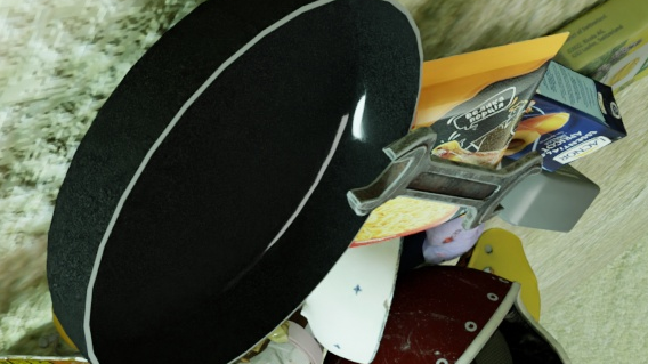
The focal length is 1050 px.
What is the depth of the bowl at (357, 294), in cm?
82.3
